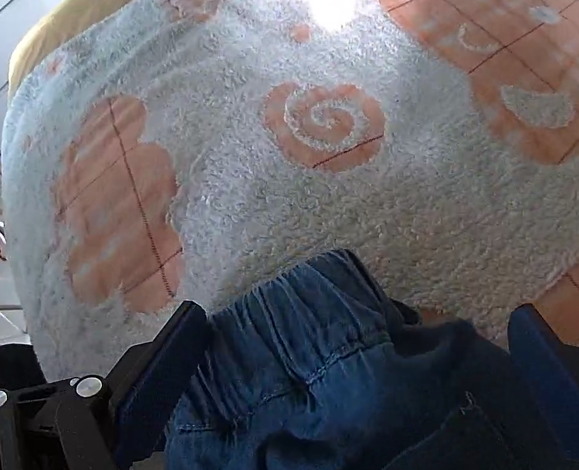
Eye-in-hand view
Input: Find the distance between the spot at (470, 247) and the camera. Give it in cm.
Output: 16.2
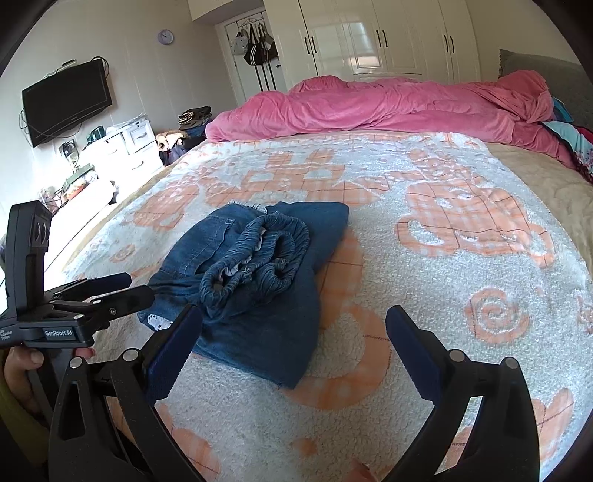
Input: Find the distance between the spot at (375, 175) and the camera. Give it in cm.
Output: 37.0
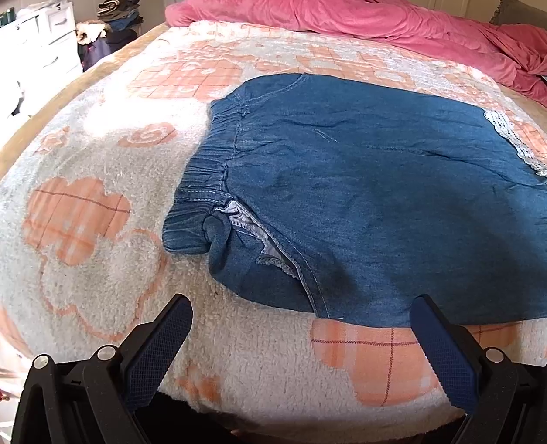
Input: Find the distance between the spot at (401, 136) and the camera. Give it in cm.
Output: 25.9
